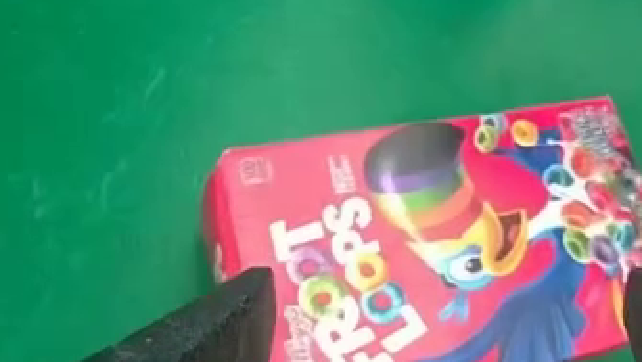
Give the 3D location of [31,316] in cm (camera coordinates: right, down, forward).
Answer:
(-7.6, 3.6, 17.5)

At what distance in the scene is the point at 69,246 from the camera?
18.4 cm

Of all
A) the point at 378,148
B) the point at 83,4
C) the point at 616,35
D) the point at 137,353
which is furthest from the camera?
the point at 616,35

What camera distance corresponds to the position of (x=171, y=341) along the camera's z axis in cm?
7.8

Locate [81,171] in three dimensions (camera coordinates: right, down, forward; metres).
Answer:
(-0.070, -0.003, 0.192)

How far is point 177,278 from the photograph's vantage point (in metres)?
0.18

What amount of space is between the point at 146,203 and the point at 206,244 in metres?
0.02

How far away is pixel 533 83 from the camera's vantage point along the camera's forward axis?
0.774ft

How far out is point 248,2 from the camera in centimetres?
22.6

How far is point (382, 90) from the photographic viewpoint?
0.727 feet

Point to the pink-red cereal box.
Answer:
(439, 261)

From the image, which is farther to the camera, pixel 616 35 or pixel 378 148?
pixel 616 35

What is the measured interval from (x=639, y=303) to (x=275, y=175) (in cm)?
9.1

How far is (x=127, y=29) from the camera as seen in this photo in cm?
21.3

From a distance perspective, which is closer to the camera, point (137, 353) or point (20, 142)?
point (137, 353)

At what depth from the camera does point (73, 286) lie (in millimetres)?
180

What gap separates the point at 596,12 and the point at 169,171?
0.622 ft
